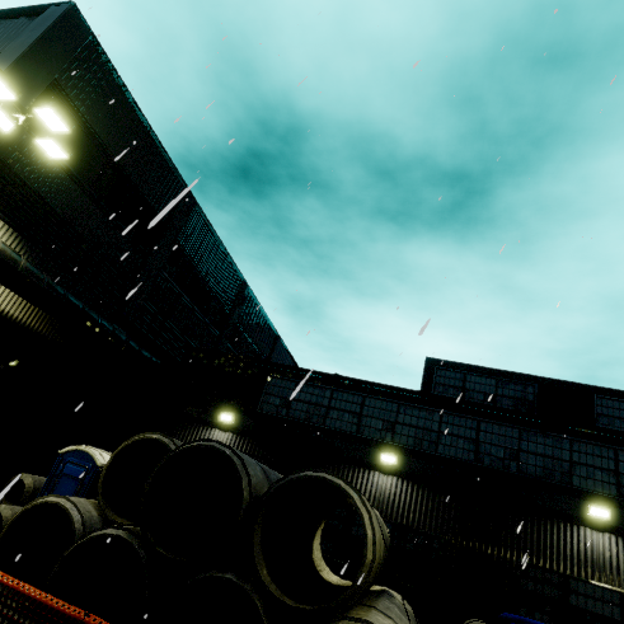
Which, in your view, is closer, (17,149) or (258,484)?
(258,484)

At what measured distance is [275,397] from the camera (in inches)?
609

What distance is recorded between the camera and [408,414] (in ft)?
46.3

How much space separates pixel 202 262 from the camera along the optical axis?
72.8 feet

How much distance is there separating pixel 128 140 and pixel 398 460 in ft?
51.8

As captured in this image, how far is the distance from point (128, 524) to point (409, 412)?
922 cm

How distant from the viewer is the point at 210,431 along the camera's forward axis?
15.2m

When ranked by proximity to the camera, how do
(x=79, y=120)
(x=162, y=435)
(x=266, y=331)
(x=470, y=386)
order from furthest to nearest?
(x=266, y=331), (x=470, y=386), (x=79, y=120), (x=162, y=435)

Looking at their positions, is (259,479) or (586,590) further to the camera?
(586,590)

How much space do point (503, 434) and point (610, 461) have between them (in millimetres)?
2964

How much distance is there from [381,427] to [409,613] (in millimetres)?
5790

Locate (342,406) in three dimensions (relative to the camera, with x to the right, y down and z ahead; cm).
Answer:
(112, 344, 1475)

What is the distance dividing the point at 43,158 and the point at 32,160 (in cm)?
42

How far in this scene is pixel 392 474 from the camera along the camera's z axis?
13142 millimetres

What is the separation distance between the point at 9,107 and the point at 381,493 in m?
16.1

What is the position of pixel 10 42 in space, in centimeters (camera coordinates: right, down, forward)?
(-964, -861, 1305)

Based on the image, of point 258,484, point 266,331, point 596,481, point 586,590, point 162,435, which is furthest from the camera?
point 266,331

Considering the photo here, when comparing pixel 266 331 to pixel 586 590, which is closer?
pixel 586 590

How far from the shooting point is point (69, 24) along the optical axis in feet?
42.9

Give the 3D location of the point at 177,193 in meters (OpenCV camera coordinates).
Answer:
(-6.43, -5.62, 19.45)

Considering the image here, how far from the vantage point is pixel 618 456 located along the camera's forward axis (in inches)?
481

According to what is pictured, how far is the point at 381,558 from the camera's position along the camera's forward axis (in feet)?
24.1

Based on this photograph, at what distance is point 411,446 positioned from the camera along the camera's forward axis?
13.6m
